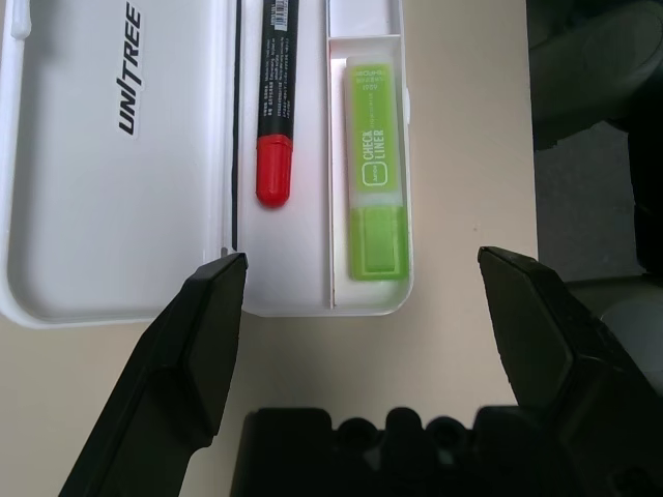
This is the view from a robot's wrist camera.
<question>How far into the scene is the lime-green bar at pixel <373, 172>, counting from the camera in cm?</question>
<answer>Around 18.7 cm</answer>
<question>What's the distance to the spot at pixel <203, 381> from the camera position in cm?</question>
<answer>Around 8.7 cm</answer>
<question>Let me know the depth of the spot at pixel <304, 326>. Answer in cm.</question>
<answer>Around 18.9 cm</answer>
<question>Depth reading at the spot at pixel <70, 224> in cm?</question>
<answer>Around 12.9 cm</answer>
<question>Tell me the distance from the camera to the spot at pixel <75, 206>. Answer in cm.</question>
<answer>Around 13.1 cm</answer>
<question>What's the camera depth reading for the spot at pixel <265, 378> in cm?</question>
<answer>Around 18.7 cm</answer>
